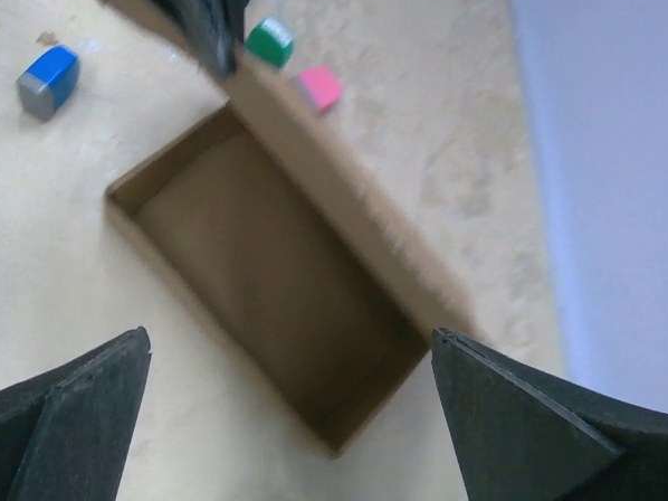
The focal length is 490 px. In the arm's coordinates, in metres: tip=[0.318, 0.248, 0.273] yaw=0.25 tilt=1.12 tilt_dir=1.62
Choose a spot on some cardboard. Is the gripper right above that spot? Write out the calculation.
Cardboard: pixel (266, 227)
Where the gripper would land: (165, 355)
Error right in the image ≈ 0.084 m
Error up in the image ≈ 0.115 m
Image right, in the arm's axes = (cos(yaw), sin(yaw)) = (cos(0.25), sin(0.25)) = (0.969, 0.247)
Image up, in the arm's axes = (-sin(yaw), cos(yaw)) = (-0.247, 0.969)
Move = error right * image right + error up * image up = 0.084 * (0.969, 0.247) + 0.115 * (-0.247, 0.969) = (0.053, 0.132) m
Target = tip + move = (0.318, 0.248) + (0.053, 0.132) = (0.371, 0.380) m
Distance to move = sqrt(0.053^2 + 0.132^2) = 0.142 m
Lined up (within 0.02 m)? 0.142 >= 0.02, so no
